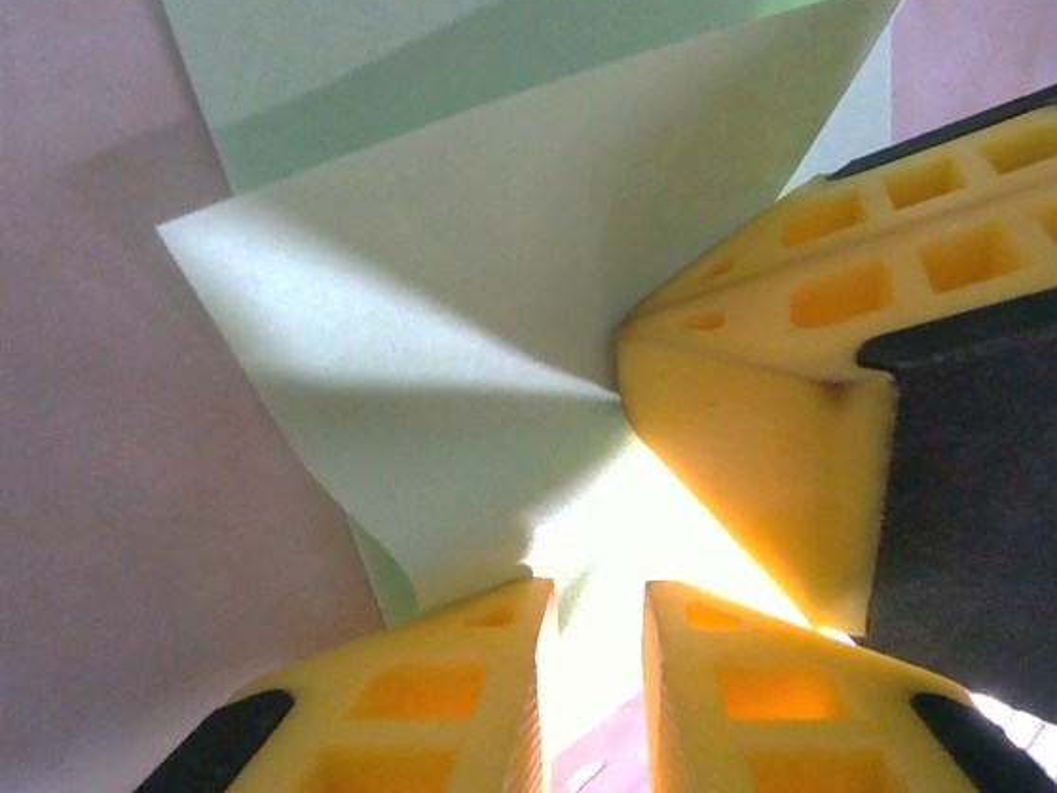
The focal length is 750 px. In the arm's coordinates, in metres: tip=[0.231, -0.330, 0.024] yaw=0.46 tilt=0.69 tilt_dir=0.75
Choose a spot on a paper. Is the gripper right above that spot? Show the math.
Paper: pixel (344, 16)
Spot straight below the gripper: (558, 583)
Gap right in the picture ~ -0.023 m
Gap up in the picture ~ 0.068 m
Picture right, in the arm's axes = (cos(yaw), sin(yaw)) = (cos(0.46), sin(0.46)) = (0.896, 0.444)
Picture up, in the arm's axes = (-sin(yaw), cos(yaw)) = (-0.444, 0.896)
Move = gap right * picture right + gap up * picture up = -0.023 * (0.896, 0.444) + 0.068 * (-0.444, 0.896) = (-0.051, 0.051) m
Target = tip + move = (0.231, -0.330) + (-0.051, 0.051) = (0.180, -0.279) m
Distance to move = sqrt((-0.051)**2 + 0.051**2) = 0.072 m
Lined up (within 0.02 m)? 0.072 >= 0.02, so no
